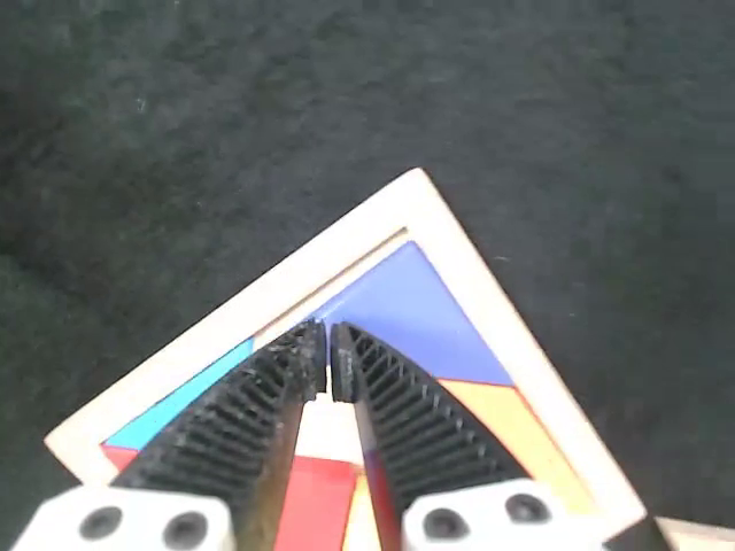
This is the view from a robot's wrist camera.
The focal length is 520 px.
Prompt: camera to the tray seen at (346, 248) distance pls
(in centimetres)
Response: 13.8

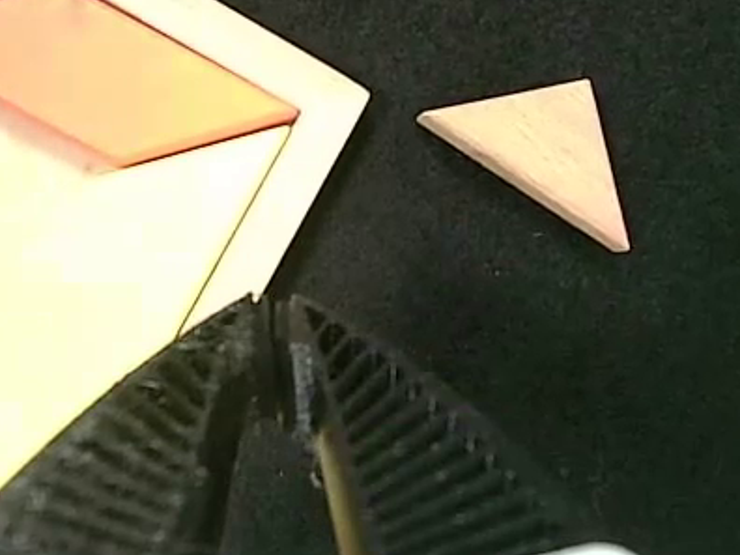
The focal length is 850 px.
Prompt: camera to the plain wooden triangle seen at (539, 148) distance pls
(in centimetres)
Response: 16.8

